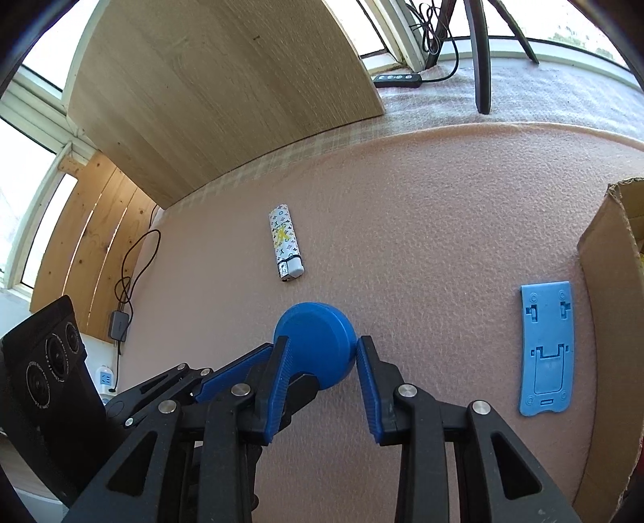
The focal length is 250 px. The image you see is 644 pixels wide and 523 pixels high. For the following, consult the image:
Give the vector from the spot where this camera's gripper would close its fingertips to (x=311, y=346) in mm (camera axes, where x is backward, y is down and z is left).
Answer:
(5, -2, 7)

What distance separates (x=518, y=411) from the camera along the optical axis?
0.307ft

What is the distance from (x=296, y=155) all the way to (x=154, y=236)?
0.426 metres

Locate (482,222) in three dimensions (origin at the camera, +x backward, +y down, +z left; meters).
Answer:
(-0.142, -0.039, -0.109)

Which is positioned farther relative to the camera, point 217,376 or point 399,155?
point 399,155

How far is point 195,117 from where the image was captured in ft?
0.891

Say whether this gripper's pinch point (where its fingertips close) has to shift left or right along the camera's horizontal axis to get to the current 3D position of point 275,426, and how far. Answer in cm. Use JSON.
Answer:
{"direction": "left", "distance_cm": 1.7}

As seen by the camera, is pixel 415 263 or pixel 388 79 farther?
pixel 388 79

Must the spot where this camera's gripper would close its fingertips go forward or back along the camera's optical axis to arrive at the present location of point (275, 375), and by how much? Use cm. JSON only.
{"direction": "back", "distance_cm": 4.2}

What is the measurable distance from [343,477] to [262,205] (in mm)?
279

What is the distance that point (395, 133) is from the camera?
21.3cm

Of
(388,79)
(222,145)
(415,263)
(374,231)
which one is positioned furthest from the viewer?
(222,145)

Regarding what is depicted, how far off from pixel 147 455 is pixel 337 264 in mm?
173

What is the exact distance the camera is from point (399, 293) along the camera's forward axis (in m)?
0.160

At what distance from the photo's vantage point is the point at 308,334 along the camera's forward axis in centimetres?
12.6

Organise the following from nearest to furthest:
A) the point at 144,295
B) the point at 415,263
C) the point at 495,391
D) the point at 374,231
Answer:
the point at 495,391 → the point at 415,263 → the point at 374,231 → the point at 144,295

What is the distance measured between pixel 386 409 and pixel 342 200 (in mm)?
181

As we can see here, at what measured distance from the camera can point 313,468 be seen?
0.143 m

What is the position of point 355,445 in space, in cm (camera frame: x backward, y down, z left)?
(-13.7, 11.0, -2.1)

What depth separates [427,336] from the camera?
0.461ft

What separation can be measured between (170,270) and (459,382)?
42.2 centimetres

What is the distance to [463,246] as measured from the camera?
0.477 ft

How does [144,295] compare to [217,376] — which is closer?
[217,376]

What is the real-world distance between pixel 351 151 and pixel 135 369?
49.7cm

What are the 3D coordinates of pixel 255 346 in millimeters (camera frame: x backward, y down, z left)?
(-209, 59, 60)

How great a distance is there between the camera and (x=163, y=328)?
31.9 cm

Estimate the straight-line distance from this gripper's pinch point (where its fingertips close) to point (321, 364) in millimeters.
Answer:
10
